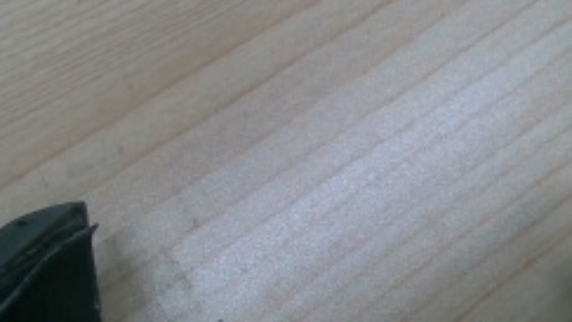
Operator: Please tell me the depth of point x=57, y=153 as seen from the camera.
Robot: 108 mm.
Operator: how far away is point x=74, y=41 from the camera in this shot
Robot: 118 mm.
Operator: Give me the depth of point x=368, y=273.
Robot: 98 mm.
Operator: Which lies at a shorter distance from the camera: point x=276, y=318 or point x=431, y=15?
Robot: Point x=276, y=318.
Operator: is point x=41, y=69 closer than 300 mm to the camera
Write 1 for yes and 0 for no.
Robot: 1
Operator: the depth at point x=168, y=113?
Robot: 111 mm.
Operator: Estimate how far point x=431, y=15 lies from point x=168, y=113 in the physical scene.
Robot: 65 mm.
